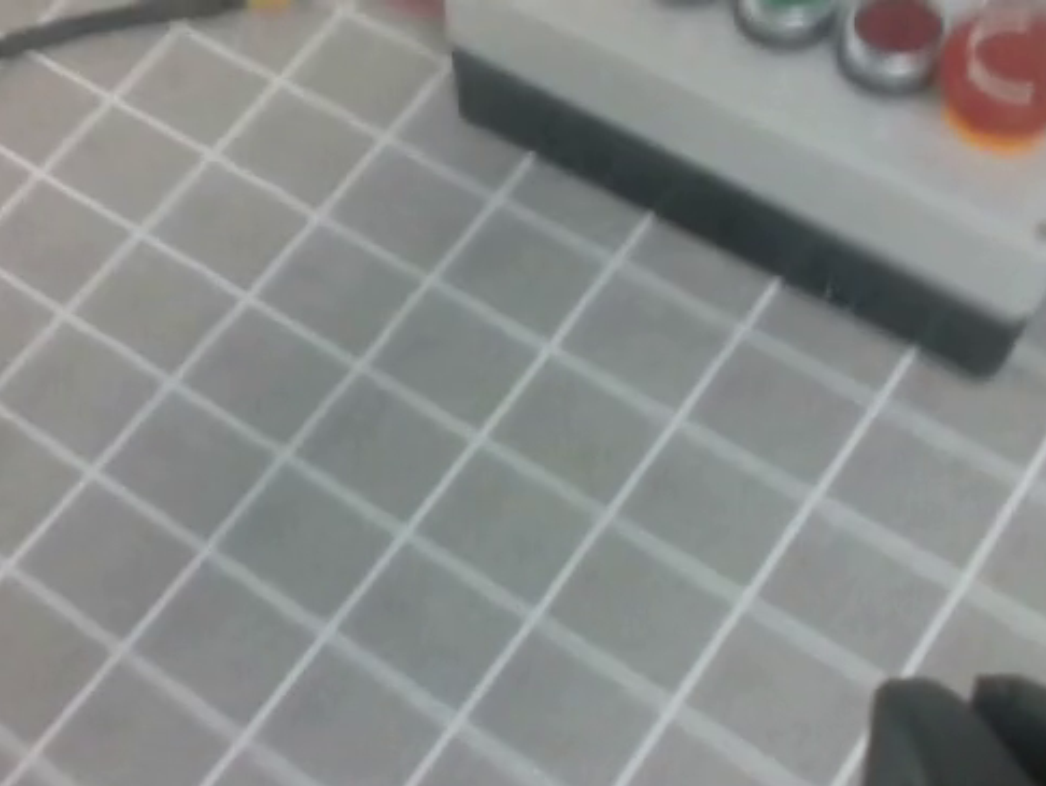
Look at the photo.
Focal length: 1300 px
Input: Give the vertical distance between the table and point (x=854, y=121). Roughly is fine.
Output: 67 mm.
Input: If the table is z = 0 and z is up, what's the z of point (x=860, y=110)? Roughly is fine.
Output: 67 mm.
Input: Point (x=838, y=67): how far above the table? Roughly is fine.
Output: 70 mm.
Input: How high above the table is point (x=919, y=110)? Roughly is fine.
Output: 69 mm.
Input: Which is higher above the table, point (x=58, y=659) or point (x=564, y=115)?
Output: Point (x=564, y=115).
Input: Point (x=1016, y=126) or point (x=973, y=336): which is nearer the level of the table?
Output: Point (x=973, y=336).
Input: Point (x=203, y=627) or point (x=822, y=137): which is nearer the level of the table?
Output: Point (x=203, y=627).
